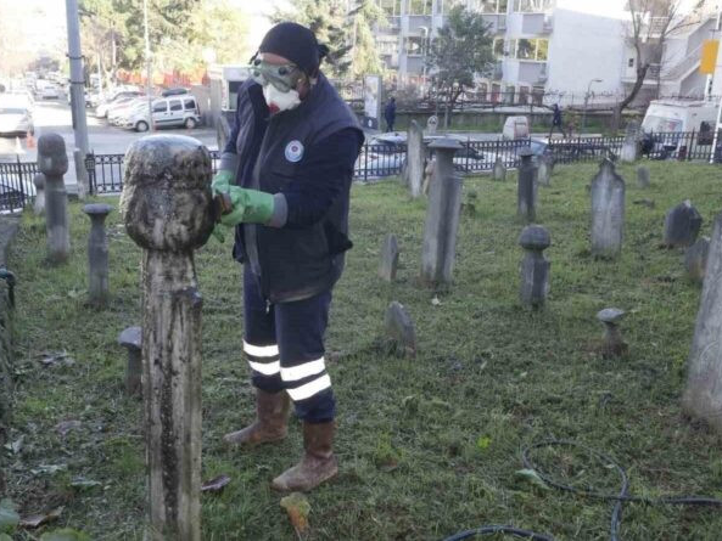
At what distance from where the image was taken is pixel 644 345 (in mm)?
5052

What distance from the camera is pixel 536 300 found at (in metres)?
5.89

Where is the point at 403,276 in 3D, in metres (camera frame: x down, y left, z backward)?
(0.06, -0.44, -7.07)

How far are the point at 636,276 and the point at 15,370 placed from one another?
5647mm

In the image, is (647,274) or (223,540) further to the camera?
(647,274)

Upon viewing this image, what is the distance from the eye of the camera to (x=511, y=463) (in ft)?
11.5

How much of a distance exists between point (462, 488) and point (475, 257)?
15.8ft

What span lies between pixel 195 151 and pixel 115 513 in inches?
71.8

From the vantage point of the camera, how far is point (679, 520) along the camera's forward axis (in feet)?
9.96

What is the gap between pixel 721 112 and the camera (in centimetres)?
2225

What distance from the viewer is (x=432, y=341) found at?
5.23 m

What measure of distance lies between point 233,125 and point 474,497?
2.15 m

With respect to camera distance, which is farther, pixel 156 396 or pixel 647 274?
pixel 647 274

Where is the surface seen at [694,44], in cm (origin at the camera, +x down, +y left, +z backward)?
(-1217, -1793, -3655)

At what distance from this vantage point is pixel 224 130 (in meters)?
10.1

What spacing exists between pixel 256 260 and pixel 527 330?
3069 millimetres

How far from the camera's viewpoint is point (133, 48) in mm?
43701

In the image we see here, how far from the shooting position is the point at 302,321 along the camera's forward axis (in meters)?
3.07

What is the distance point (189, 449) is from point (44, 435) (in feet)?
6.37

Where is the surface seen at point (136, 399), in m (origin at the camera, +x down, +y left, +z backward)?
(0.76, 1.32, -4.10)

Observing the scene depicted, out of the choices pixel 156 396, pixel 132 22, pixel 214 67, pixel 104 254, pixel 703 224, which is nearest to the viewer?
pixel 156 396

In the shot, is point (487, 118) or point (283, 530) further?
point (487, 118)

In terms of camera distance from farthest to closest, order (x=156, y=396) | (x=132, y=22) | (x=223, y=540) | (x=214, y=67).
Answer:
(x=132, y=22)
(x=214, y=67)
(x=223, y=540)
(x=156, y=396)
